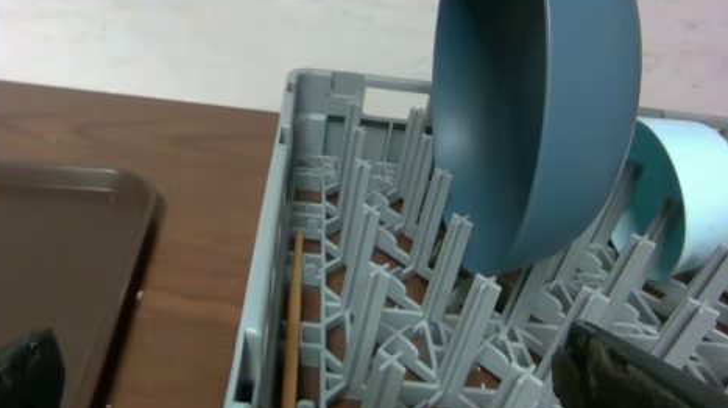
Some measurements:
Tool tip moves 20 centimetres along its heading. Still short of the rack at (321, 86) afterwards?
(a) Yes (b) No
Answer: (a)
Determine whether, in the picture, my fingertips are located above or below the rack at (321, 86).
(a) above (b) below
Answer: (b)
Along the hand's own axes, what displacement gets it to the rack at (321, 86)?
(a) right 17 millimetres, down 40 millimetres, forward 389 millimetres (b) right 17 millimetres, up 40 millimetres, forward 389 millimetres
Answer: (a)
